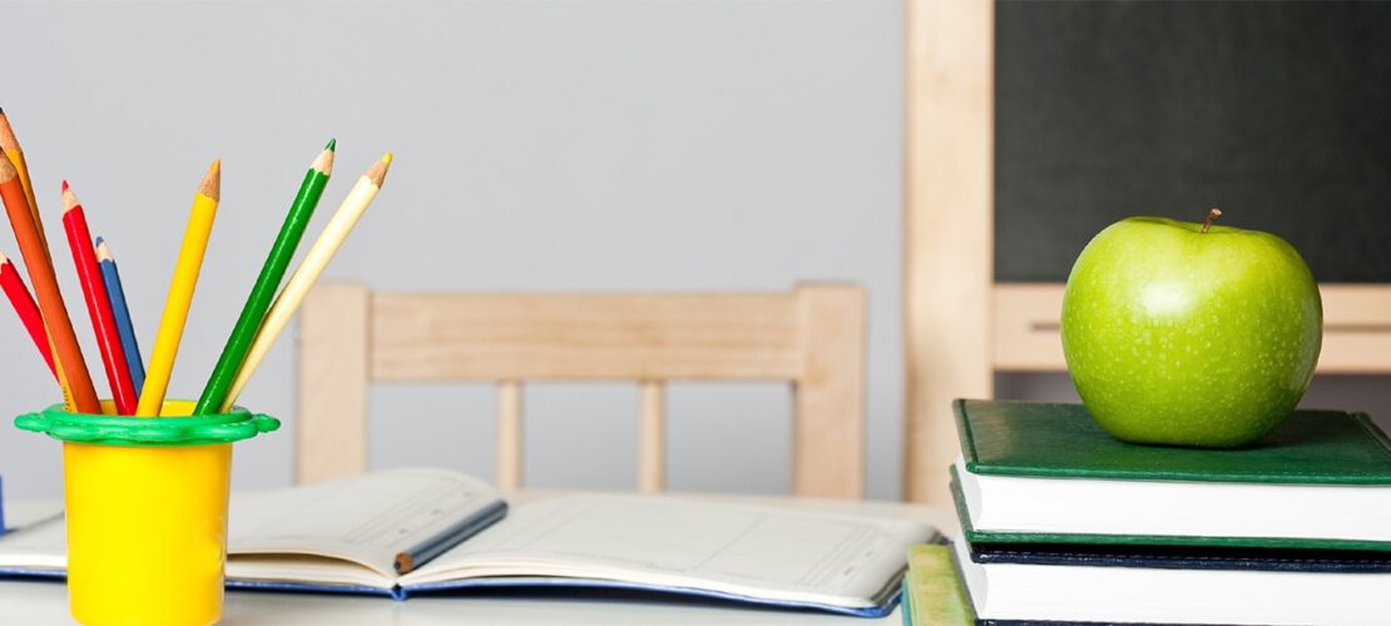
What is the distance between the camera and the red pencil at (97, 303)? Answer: 0.704 m
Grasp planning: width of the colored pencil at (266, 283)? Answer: 0.007 m
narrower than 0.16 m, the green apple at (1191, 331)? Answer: yes
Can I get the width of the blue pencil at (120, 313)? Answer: 0.006 m
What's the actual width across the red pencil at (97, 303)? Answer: 0.007 m
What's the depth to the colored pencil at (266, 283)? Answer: 0.692 m
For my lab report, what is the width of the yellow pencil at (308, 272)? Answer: 0.007 m
